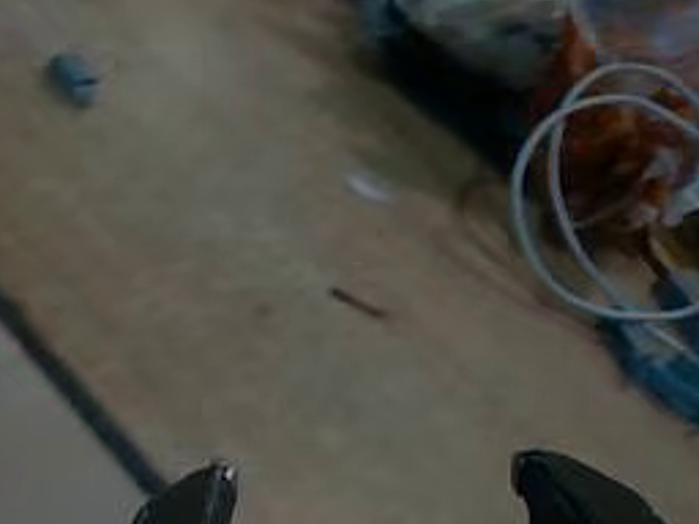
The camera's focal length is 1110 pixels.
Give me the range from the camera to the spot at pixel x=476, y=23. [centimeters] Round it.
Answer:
54 cm
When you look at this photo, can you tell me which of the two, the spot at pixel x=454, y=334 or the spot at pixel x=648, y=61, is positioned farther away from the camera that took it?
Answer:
the spot at pixel x=648, y=61
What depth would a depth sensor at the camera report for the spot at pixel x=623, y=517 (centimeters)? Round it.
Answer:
9 cm
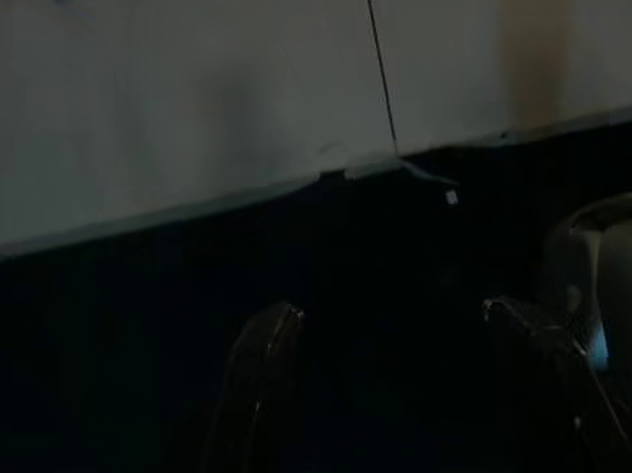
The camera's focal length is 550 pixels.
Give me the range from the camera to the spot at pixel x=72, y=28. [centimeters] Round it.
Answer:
64 cm
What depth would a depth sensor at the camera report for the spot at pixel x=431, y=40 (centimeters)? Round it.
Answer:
62 cm
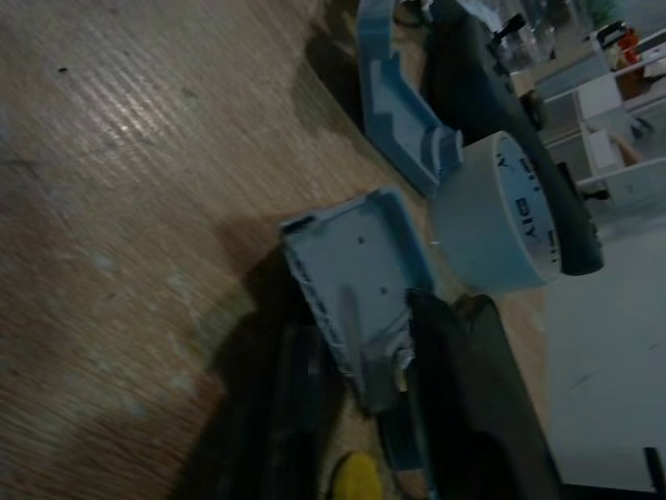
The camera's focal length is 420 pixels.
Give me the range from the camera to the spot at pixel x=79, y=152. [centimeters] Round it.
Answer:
8 cm
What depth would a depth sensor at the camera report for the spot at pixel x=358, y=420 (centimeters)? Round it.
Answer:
12 cm
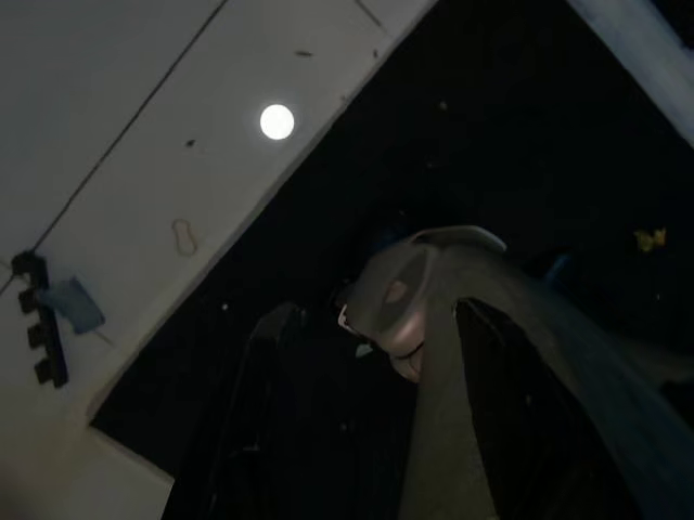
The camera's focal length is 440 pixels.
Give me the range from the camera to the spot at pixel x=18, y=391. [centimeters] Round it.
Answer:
65 cm
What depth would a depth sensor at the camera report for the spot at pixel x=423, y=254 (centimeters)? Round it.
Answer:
30 cm
